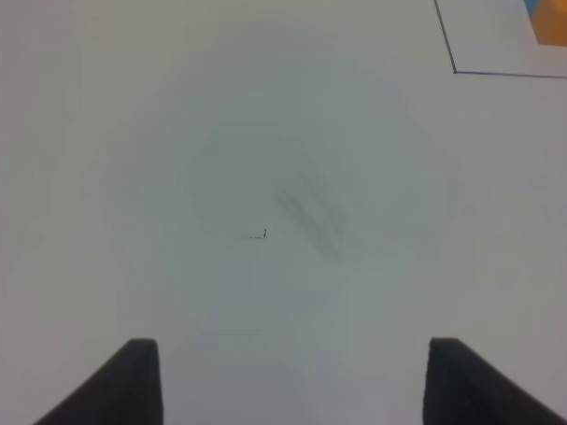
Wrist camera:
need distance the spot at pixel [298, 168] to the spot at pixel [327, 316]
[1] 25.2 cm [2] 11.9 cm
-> [2] 11.9 cm
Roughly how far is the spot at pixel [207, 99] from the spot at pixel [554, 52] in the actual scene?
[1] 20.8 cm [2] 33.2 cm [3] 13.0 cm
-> [2] 33.2 cm
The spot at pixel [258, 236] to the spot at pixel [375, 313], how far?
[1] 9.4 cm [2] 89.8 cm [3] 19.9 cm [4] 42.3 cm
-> [1] 9.4 cm
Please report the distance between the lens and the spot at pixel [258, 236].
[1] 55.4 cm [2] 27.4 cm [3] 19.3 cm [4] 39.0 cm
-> [4] 39.0 cm
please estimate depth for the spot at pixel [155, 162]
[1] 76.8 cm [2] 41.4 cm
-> [2] 41.4 cm
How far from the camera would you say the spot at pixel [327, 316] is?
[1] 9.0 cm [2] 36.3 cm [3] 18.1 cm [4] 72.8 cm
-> [2] 36.3 cm
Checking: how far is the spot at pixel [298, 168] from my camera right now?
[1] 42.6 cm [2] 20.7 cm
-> [1] 42.6 cm
